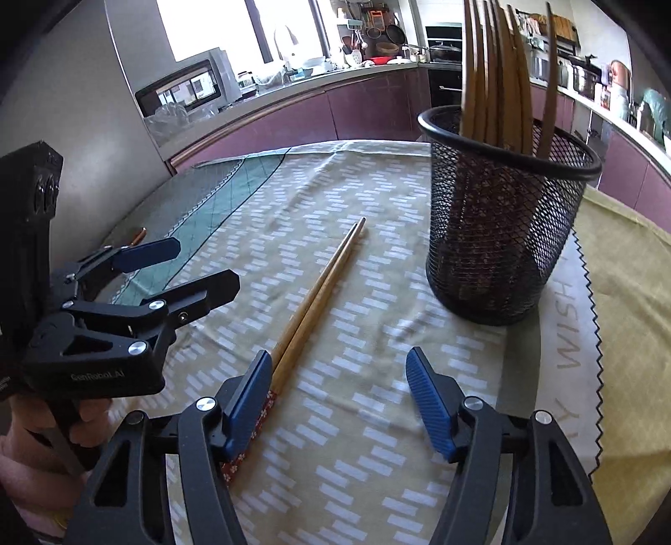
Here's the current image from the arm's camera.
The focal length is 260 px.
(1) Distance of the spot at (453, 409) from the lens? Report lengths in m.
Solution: 0.072 m
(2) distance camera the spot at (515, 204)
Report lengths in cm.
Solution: 7.4 cm
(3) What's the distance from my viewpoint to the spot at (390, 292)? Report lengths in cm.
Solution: 15.8 cm
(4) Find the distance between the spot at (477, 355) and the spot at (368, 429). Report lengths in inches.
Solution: 2.7 in
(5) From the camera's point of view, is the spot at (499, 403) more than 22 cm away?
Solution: no
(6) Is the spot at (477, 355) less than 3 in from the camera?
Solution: no
